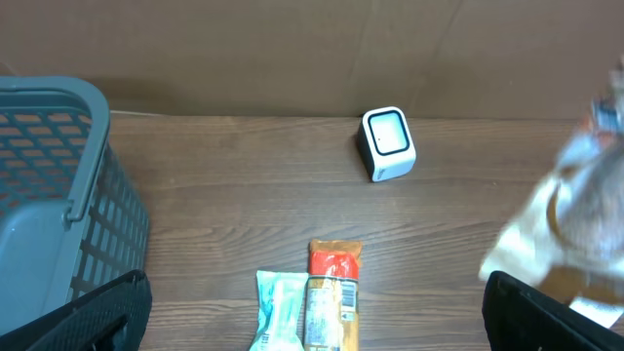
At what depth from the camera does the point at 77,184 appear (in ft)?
1.002

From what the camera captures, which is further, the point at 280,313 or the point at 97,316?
the point at 280,313

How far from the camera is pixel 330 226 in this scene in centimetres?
59.2

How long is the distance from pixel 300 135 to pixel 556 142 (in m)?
0.605

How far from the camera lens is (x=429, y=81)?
2.107ft

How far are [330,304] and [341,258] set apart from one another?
0.076 m

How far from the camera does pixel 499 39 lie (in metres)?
0.557

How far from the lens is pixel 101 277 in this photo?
0.357 metres

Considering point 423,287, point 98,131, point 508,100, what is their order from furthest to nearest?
point 508,100 > point 423,287 > point 98,131

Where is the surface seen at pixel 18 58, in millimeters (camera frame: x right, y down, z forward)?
(-524, -209, 555)

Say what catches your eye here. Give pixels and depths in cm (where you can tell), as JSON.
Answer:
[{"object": "bag", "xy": [571, 214]}, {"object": "scanner", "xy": [387, 143], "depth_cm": 60.7}, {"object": "grey basket", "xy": [58, 195], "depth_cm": 55.2}]

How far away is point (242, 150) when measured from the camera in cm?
65.2

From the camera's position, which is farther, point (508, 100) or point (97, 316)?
point (508, 100)

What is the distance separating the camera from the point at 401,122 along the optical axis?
24.37 inches

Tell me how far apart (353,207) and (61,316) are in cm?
56.4

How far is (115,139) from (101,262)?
366 millimetres

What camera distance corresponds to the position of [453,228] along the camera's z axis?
2.011 ft

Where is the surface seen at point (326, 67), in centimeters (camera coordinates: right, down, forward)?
(2.2, -20.6, 60.0)
